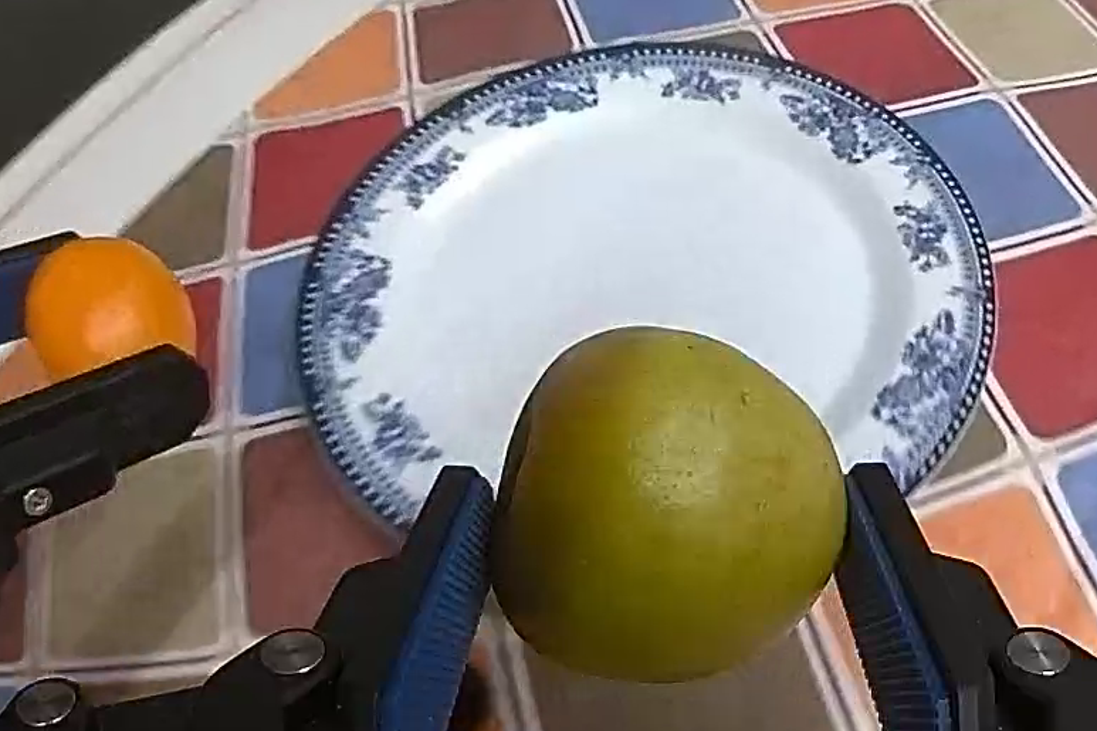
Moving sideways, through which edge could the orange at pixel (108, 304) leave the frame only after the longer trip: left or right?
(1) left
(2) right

2

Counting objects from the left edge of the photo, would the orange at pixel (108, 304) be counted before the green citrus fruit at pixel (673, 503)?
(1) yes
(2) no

1

